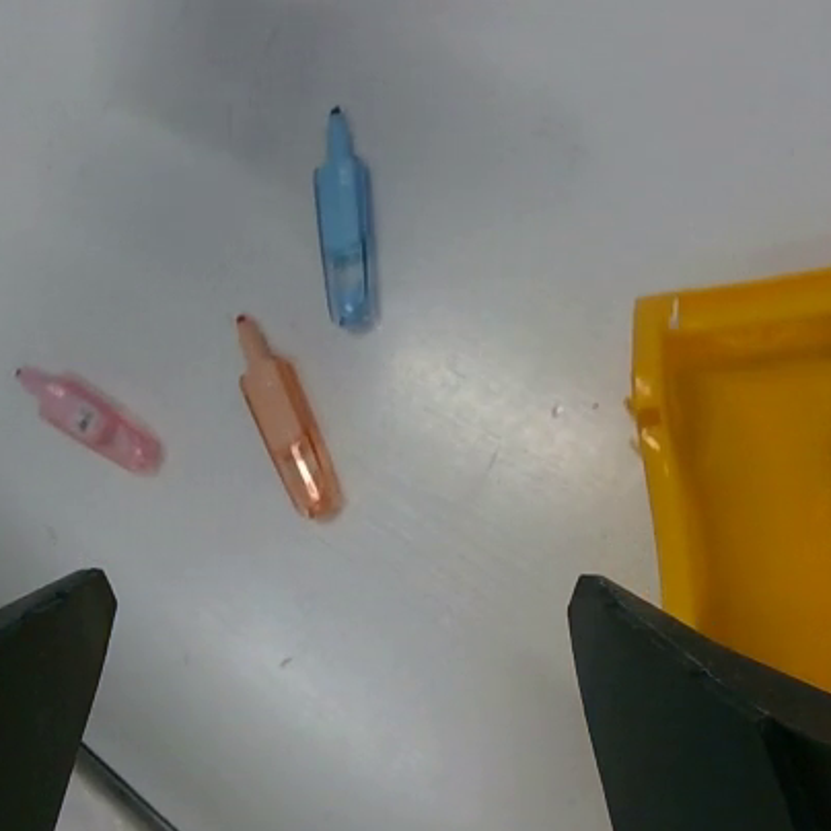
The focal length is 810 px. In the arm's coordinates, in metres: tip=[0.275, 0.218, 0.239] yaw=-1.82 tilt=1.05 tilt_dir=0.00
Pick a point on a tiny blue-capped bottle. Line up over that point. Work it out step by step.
Tiny blue-capped bottle: at (342, 190)
Spot straight below the gripper: (557, 592)
Gap right in the picture ≈ -0.093 m
Gap up in the picture ≈ 0.192 m
Picture right, in the arm's axes = (cos(yaw), sin(yaw)) = (cos(-1.82), sin(-1.82)) = (-0.247, -0.969)
Picture up, in the arm's axes = (-sin(yaw), cos(yaw)) = (0.969, -0.247)
Move = gap right × picture right + gap up × picture up = -0.093 × (-0.247, -0.969) + 0.192 × (0.969, -0.247) = (0.209, 0.043) m
Goal = tip + move = (0.275, 0.218) + (0.209, 0.043) = (0.484, 0.261) m
Distance to move = √(0.209² + 0.043²) = 0.213 m
Lined up before the move (within 0.02 m)? 0.213 ≥ 0.02, so no
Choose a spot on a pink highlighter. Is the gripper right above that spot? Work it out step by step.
Pink highlighter: at (77, 410)
Spot straight below the gripper: (557, 592)
Gap right in the picture ≈ -0.258 m
Gap up in the picture ≈ 0.099 m
Picture right, in the arm's axes = (cos(yaw), sin(yaw)) = (cos(-1.82), sin(-1.82)) = (-0.247, -0.969)
Picture up, in the arm's axes = (-sin(yaw), cos(yaw)) = (0.969, -0.247)
Move = gap right × picture right + gap up × picture up = -0.258 × (-0.247, -0.969) + 0.099 × (0.969, -0.247) = (0.160, 0.226) m
Goal = tip + move = (0.275, 0.218) + (0.160, 0.226) = (0.435, 0.444) m
Distance to move = √(0.160² + 0.226²) = 0.277 m
Lined up (within 0.02 m)? 0.277 ≥ 0.02, so no
